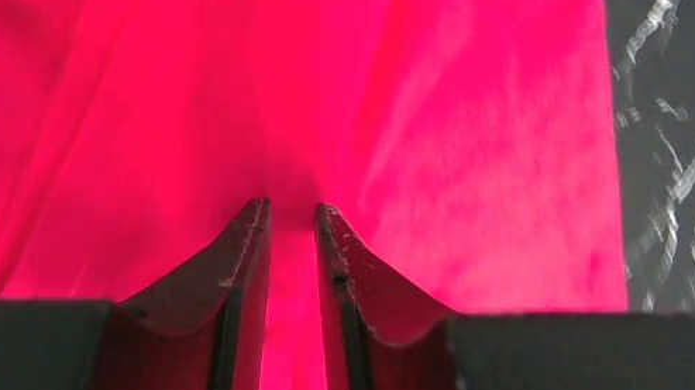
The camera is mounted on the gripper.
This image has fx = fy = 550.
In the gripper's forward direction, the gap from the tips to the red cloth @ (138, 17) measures 3 cm.
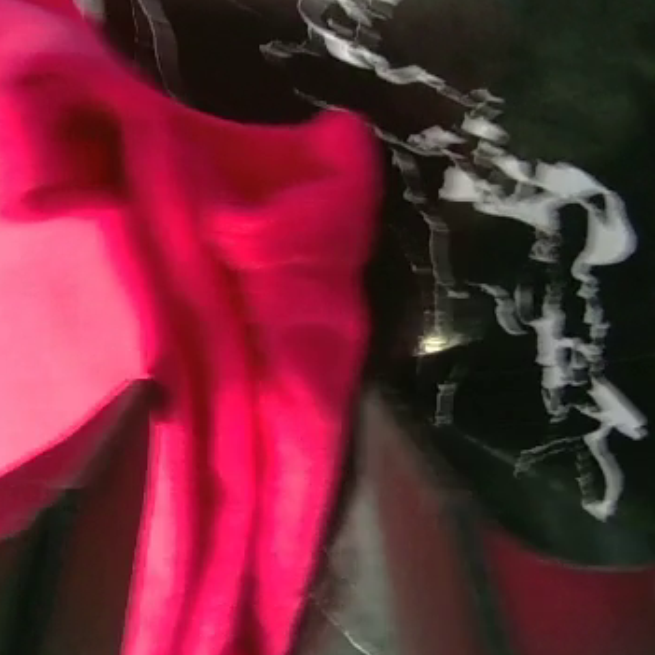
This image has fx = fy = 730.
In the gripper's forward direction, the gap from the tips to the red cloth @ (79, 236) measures 2 cm.
